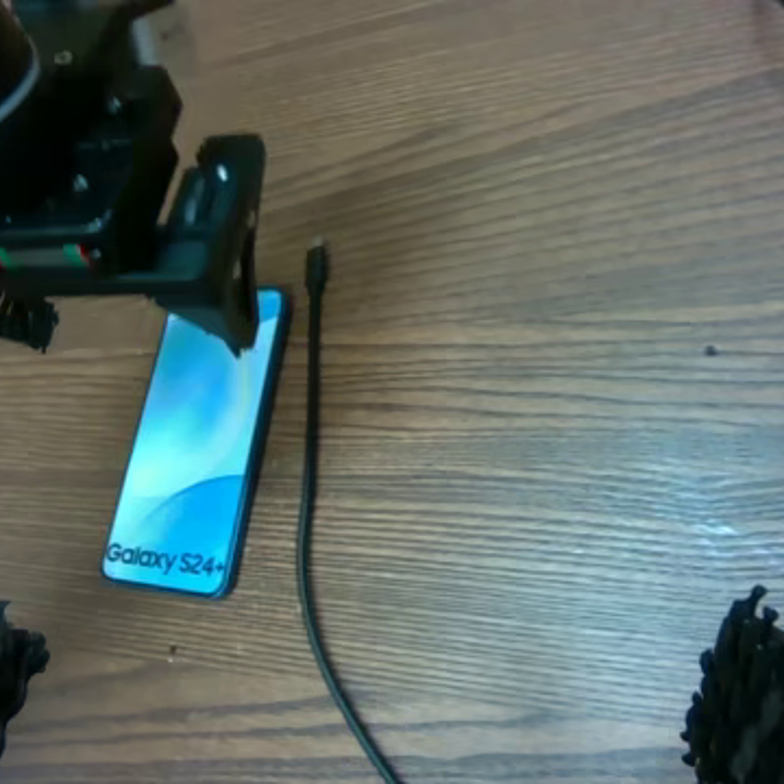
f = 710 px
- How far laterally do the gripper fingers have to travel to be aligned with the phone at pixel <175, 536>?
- Left by 95 mm
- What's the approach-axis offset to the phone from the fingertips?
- 205 mm
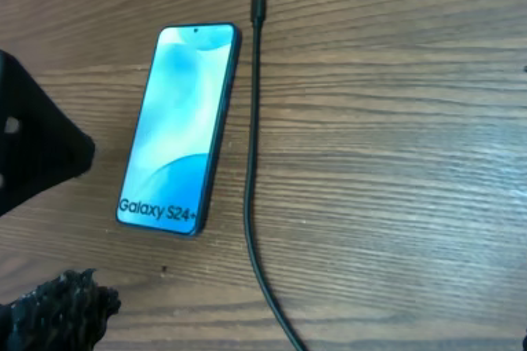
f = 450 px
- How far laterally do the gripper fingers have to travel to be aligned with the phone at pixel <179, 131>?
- Left by 106 mm
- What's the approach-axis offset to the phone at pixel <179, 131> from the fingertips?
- 224 mm
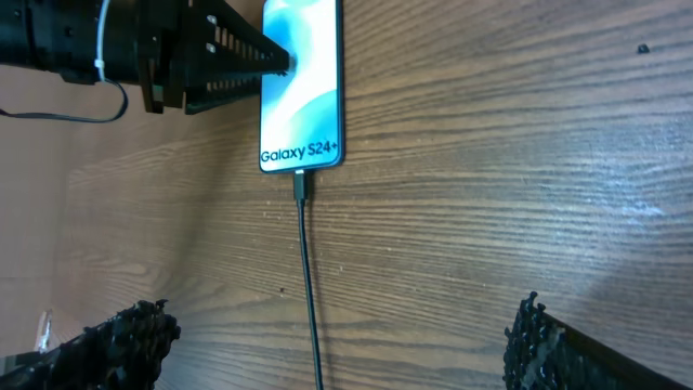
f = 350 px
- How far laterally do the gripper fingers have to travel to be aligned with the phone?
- Left by 35 mm
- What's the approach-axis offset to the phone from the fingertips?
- 220 mm
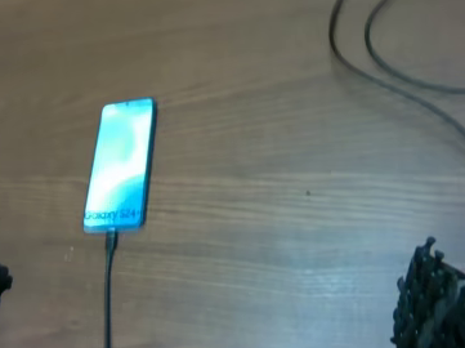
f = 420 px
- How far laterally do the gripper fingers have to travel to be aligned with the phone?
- Left by 98 mm
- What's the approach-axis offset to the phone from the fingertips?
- 337 mm
